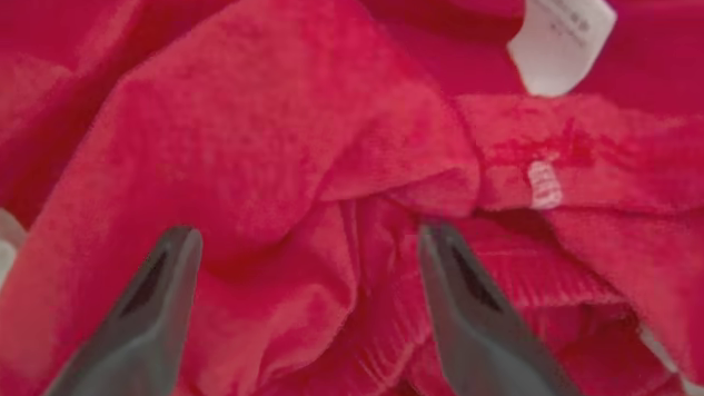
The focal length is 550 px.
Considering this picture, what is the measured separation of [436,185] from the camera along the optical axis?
0.121 metres

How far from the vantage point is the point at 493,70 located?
0.140 meters

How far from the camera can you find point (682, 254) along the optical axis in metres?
0.123

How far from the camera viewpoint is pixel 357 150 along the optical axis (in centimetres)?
11.6

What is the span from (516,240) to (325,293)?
1.83 inches

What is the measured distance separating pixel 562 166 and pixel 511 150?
0.45 inches

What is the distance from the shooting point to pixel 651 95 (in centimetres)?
13.0

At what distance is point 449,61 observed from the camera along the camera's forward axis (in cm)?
14.1

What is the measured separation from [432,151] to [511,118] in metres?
0.022

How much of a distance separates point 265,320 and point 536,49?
0.301 ft

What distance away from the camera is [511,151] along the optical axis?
124 mm

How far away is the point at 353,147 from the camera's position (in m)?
0.116

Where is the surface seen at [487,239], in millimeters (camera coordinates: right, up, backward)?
(31, -10, -127)

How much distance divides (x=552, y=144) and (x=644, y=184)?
2.1cm

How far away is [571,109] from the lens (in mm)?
128

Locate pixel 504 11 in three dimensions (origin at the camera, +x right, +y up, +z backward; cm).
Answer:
(3.8, 4.7, -13.9)

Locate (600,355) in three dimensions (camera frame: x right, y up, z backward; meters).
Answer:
(0.060, -0.038, -0.137)
